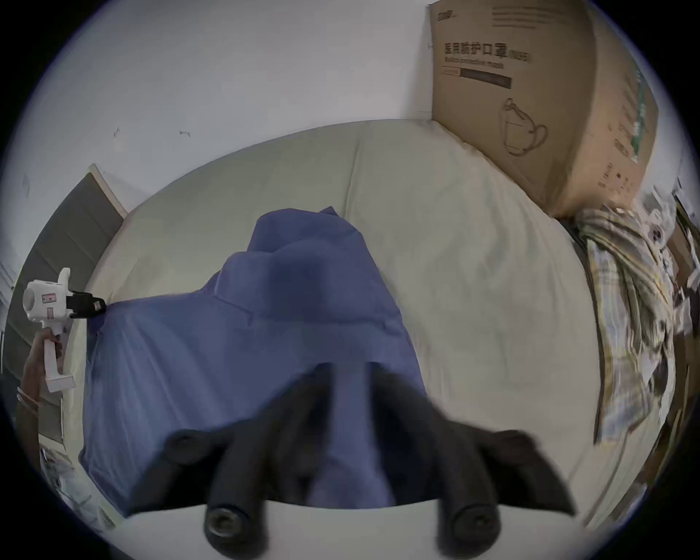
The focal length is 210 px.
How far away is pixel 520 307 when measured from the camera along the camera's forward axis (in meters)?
0.172

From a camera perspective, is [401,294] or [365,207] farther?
[365,207]

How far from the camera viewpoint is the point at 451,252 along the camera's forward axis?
0.724 ft

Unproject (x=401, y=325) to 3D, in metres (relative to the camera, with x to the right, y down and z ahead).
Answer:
(0.045, 0.039, 0.174)

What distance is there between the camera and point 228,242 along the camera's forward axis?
278 mm

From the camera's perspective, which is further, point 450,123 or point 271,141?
point 271,141

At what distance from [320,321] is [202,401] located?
0.500 feet

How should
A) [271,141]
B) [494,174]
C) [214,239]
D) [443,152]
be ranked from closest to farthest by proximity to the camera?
1. [214,239]
2. [494,174]
3. [443,152]
4. [271,141]

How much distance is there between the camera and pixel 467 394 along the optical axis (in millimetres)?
139

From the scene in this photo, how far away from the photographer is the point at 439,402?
0.140 m

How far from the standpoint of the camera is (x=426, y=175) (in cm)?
32.1

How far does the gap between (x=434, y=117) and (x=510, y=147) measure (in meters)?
0.415

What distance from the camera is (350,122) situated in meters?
0.581

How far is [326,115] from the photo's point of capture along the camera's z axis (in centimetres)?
56.8

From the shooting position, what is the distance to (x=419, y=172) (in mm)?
326

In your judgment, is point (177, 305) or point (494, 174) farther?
point (494, 174)

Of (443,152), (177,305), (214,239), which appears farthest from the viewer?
(443,152)

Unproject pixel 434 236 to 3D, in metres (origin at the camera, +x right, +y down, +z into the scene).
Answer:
(0.104, -0.054, 0.237)

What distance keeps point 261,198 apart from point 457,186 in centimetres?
34.3

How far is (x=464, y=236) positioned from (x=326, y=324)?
0.652 feet

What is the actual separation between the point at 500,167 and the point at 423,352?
468 mm

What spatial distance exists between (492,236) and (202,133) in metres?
0.920

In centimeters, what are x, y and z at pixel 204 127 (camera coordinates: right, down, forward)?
(-52.8, -55.5, 49.1)
